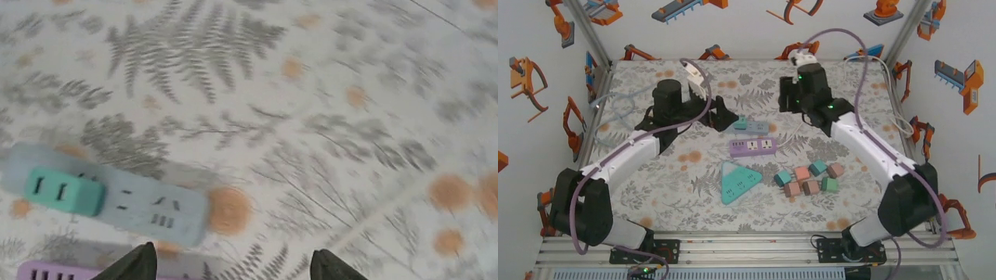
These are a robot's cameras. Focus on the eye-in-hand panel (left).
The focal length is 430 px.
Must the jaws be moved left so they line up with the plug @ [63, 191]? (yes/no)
yes
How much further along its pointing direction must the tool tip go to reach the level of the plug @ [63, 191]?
11 cm
